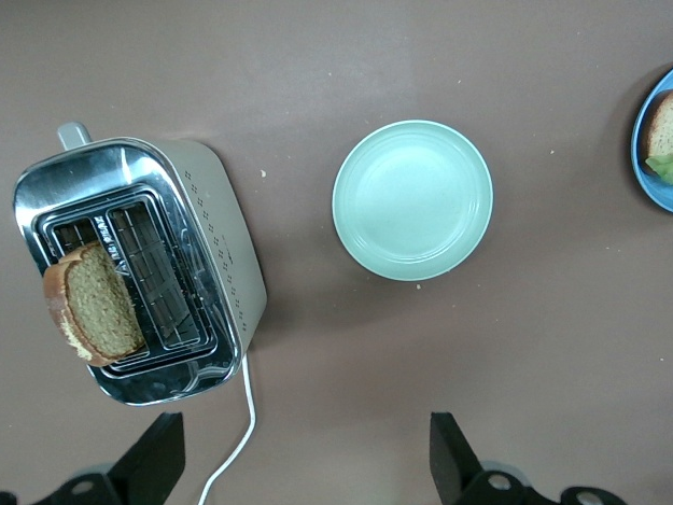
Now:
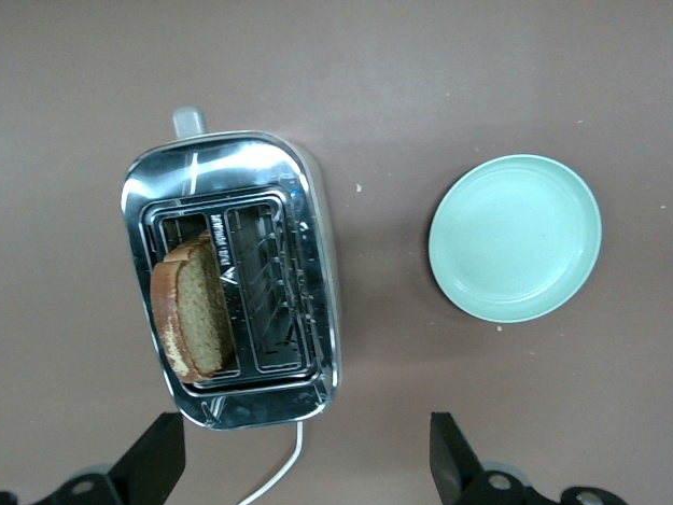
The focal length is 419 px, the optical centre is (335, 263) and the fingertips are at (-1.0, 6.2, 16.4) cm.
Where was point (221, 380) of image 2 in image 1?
[135, 361]
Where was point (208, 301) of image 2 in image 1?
[113, 293]
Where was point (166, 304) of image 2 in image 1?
[57, 299]
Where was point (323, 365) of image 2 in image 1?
[221, 337]
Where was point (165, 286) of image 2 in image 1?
[55, 284]
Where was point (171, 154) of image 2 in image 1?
[48, 168]
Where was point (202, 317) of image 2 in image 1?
[105, 307]
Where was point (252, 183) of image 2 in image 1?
[122, 184]
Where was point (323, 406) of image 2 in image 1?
[232, 373]
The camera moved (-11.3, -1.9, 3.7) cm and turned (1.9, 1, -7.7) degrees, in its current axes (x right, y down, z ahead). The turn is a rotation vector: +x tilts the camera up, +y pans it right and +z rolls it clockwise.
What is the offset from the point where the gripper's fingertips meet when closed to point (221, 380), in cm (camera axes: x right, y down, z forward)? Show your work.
Same point in image 1: (135, 361)
Lens distortion: small
Without the rotation = (135, 361) rotated by (-1.9, -1, 7.7) degrees = (112, 348)
Shift in x = 112 − 221 = -109 px
Pixels from centre = 112 − 335 = -223 px
Depth = (focal length × move right − pixels from centre × move ahead) / shift = (419 × (-11.3) − (-223) × 3.7) / (-109) = (-4734.7 − (-825.1)) / (-109) = -3909.6 / (-109) = 35.9 cm
Right of the camera = (x − centre x) × depth / focal length = (221 − 335) × 35.9 / 419 = -9.8 cm
Down from the camera = (y − centre y) × depth / focal length = (380 − 263) × 35.9 / 419 = 10.0 cm
Offset = (right, down, depth) − fingertips = (-9.8, 10.0, 35.9) − (-1.0, 6.2, 16.4) = (-8.8, 3.8, 19.5) cm
Between the fingers? no
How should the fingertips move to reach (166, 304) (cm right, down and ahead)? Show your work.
Same point in image 1: (57, 299)
Lens distortion: small
Without the rotation = (57, 299) rotated by (-1.9, -1, 7.7) degrees = (43, 275)
Shift in x = 43 − 166 = -123 px
Pixels from centre = 43 − 335 = -292 px
Depth = (focal length × move right − pixels from centre × move ahead) / shift = (419 × (-11.3) − (-292) × 3.7) / (-123) = (-4734.7 − (-1080.4)) / (-123) = -3654.3 / (-123) = 29.7 cm
Right of the camera = (x − centre x) × depth / focal length = (166 − 335) × 29.7 / 419 = -12.0 cm
Down from the camera = (y − centre y) × depth / focal length = (304 − 263) × 29.7 / 419 = 2.9 cm
Offset = (right, down, depth) − fingertips = (-12.0, 2.9, 29.7) − (-1.0, 6.2, 16.4) = (-11.0, -3.3, 13.3) cm
Between the fingers? no
